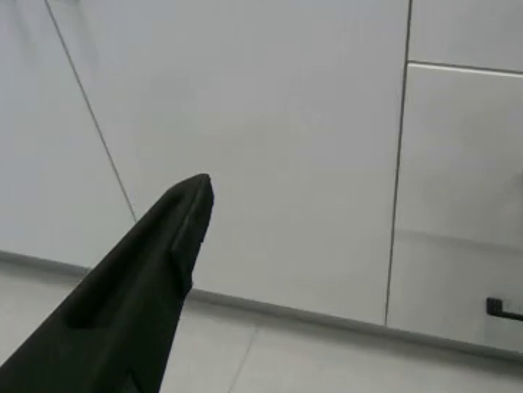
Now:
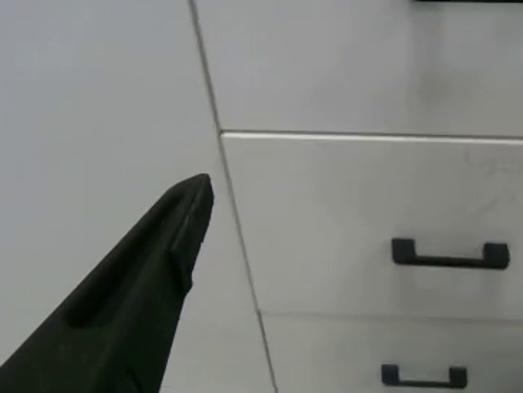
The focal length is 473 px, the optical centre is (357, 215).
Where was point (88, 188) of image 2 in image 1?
[286, 104]
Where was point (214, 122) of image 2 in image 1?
[404, 52]
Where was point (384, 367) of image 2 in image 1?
[489, 300]
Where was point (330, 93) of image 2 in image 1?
[504, 35]
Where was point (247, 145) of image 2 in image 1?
[427, 76]
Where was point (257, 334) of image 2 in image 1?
[386, 253]
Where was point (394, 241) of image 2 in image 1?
out of view
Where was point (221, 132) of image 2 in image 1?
[407, 62]
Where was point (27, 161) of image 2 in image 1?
[247, 77]
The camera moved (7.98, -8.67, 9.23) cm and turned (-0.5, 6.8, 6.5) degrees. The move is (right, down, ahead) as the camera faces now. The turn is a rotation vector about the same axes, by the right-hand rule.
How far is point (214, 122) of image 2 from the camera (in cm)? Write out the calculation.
Match in image 1: (404, 52)
Lens distortion: small
With the camera's turn undone = (404, 52) rotated by (0.5, -6.8, -6.5) degrees = (329, 47)
Parallax in x = 329 − 214 = 115 px
Pixels from centre = 329 − 357 = -28 px
Depth = (focal length × move right − pixels from centre × move ahead) ÷ parallax = (473 × 7.98 − (-28) × 9.23) ÷ 115 = (3774.54 − (-258.44)) ÷ 115 = 4032.98 ÷ 115 = 35.1 cm
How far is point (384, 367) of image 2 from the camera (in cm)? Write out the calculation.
Match in image 1: (489, 300)
Lens distortion: small
With the camera's turn undone = (489, 300) rotated by (0.5, -6.8, -6.5) degrees = (438, 282)
Parallax in y = 282 − 367 = -85 px
Pixels from centre = 282 − 215 = 67 px
Depth = (focal length × move down − pixels from centre × move ahead) ÷ parallax = (473 × (-8.67) − 67 × 9.23) ÷ (-85) = (-4100.91 − 618.41) ÷ (-85) = -4719.32 ÷ (-85) = 55.5 cm
